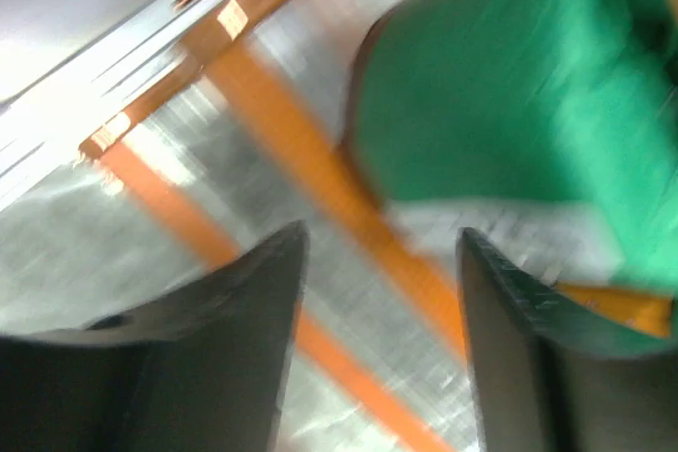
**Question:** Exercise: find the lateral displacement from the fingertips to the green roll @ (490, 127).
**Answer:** 2.9cm right.

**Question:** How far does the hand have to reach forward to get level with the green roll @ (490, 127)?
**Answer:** 1.0cm.

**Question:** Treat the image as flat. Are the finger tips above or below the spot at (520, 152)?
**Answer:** Below.

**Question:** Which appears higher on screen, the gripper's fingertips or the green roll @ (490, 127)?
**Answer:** The green roll @ (490, 127).

